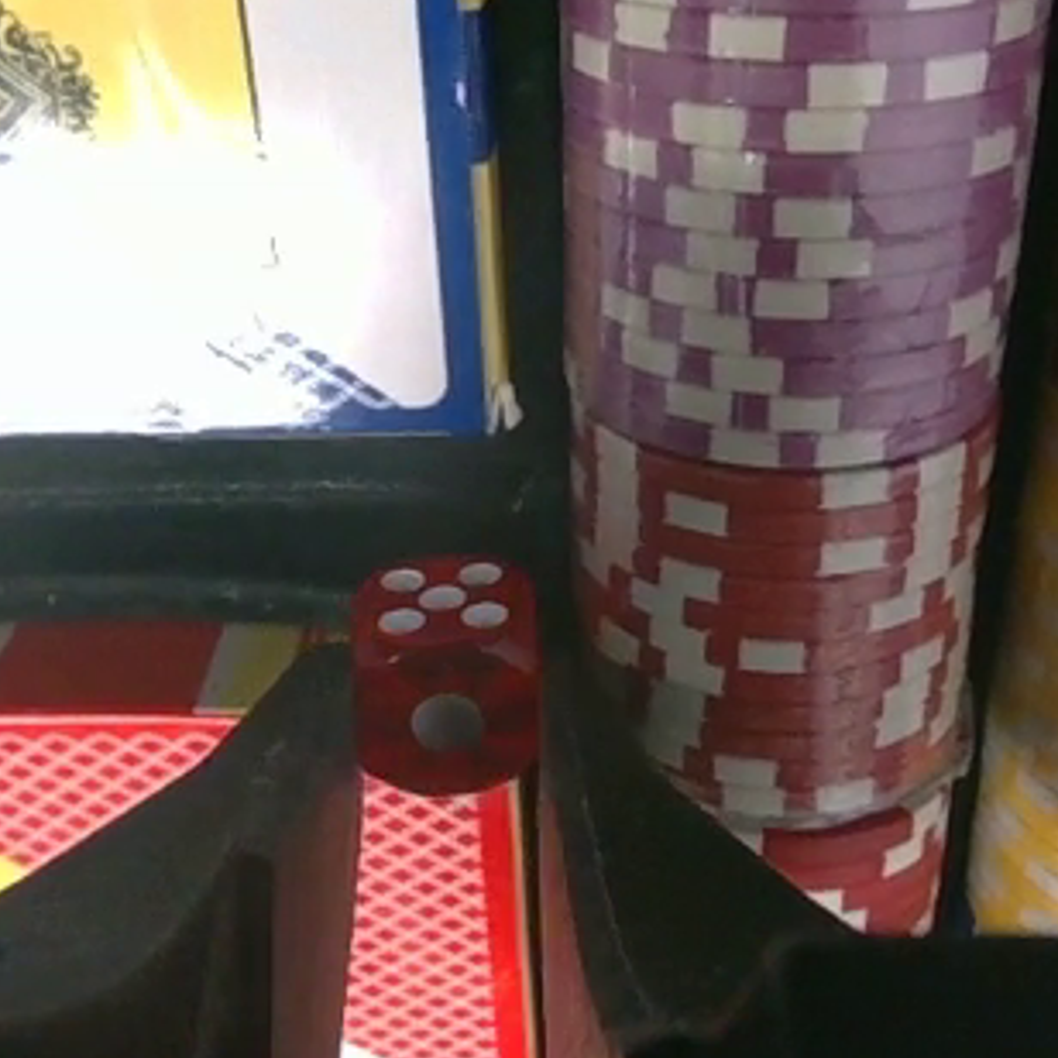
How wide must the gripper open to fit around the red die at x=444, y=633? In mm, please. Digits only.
17
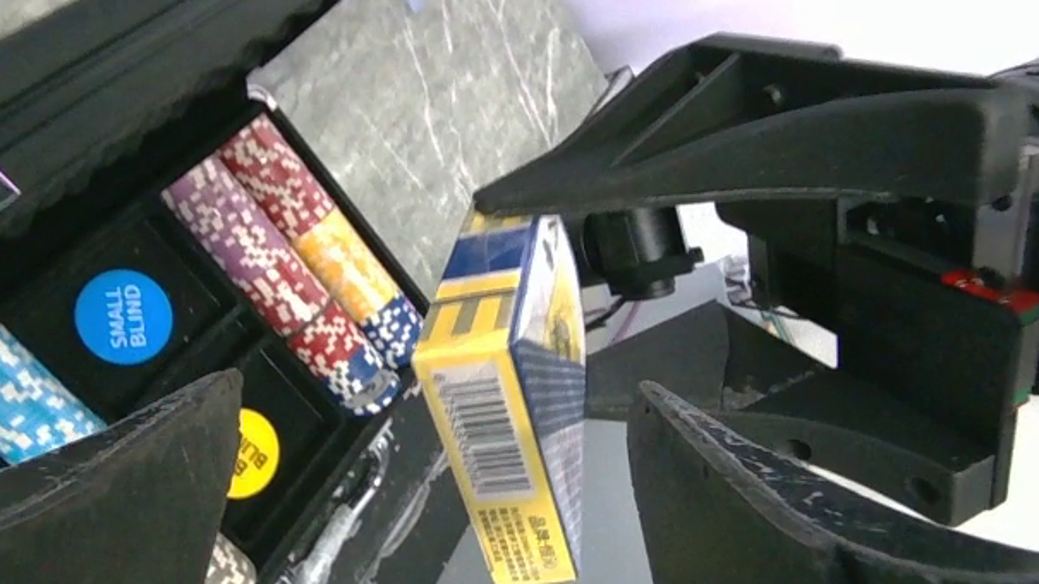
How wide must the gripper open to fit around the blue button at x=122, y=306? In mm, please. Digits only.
48
